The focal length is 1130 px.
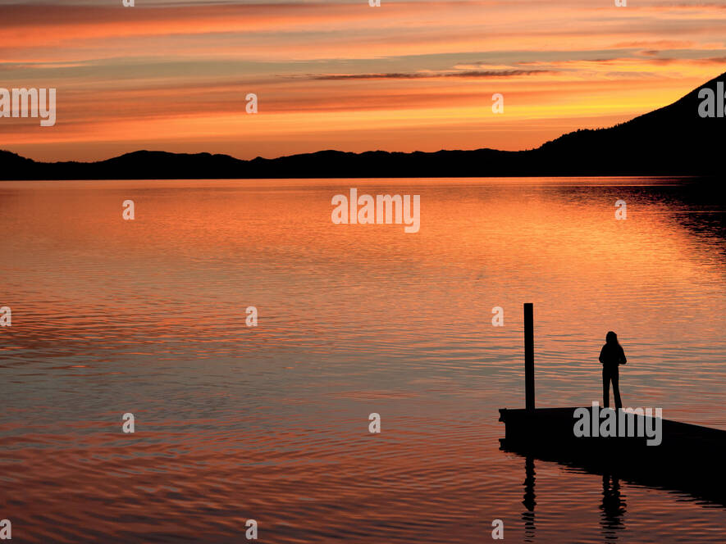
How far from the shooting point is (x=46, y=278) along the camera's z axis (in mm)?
79595

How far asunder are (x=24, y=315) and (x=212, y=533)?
129ft

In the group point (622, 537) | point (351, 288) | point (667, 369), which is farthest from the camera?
point (351, 288)

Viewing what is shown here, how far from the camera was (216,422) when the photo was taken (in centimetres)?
3258

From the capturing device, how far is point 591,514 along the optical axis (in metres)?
22.6

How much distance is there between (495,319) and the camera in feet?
175

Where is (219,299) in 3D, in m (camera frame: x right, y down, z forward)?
(-8.40, 1.61, 66.08)

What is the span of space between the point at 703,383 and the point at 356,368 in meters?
12.3

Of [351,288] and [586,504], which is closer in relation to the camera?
[586,504]

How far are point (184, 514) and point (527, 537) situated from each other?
22.6 feet

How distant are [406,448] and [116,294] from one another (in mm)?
43993

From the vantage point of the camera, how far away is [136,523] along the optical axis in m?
22.3

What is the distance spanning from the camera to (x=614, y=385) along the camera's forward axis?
27.9 metres

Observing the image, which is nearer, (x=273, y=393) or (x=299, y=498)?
(x=299, y=498)

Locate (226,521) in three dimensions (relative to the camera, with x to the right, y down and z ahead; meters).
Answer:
(-2.69, 4.94, 22.43)

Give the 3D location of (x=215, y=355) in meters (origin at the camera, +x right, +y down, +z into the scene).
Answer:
(-5.90, 3.36, 45.18)

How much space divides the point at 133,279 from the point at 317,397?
146 ft

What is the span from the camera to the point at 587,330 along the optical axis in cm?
5064

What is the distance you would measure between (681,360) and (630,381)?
5.76 meters

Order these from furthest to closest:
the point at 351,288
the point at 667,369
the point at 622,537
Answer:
the point at 351,288, the point at 667,369, the point at 622,537

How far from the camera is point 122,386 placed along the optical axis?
126 feet

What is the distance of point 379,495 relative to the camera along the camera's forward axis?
78.5 ft
